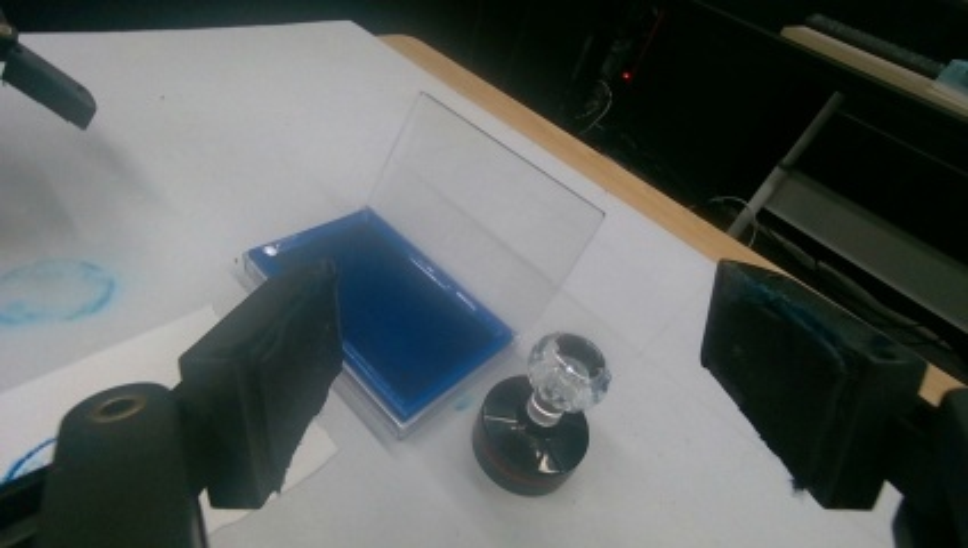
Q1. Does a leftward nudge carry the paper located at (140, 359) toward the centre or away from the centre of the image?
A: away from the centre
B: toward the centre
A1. A

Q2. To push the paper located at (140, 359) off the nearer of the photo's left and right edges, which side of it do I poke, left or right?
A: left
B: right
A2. B

